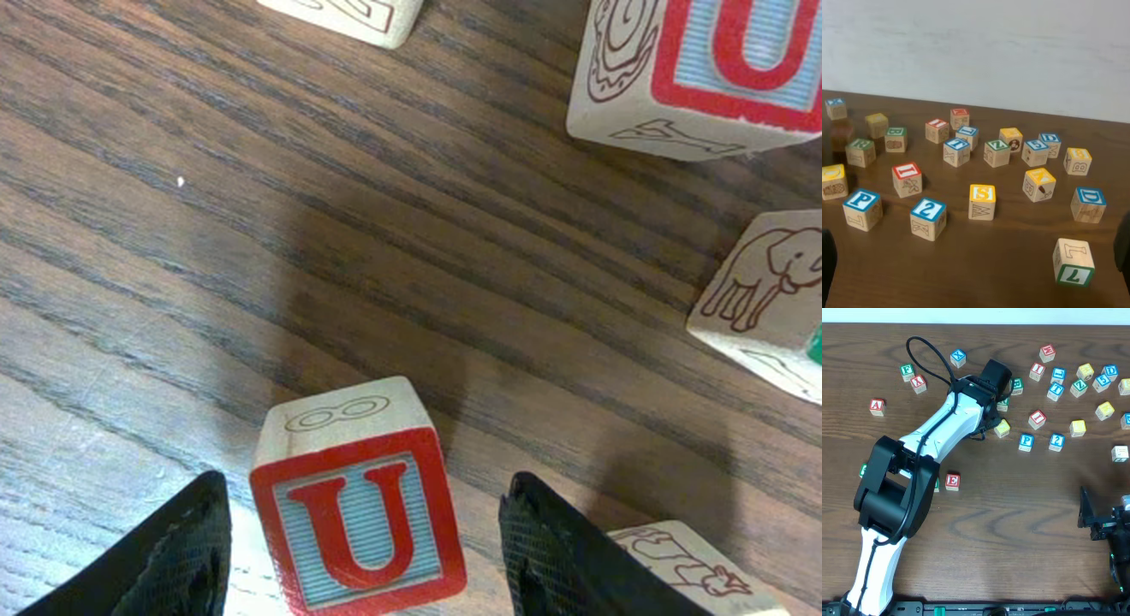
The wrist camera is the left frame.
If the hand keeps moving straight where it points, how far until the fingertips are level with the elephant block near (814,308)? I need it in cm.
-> 1.1 cm
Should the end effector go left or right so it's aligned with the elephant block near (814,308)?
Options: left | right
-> right
